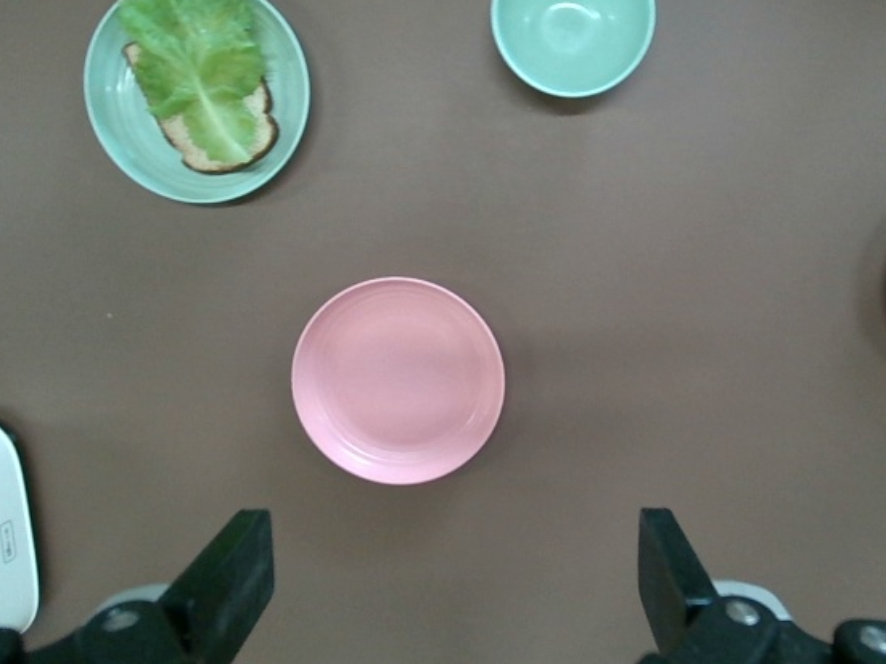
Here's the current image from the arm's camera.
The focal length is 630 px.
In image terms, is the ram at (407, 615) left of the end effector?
Not found
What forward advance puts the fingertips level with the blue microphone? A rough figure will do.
Not found
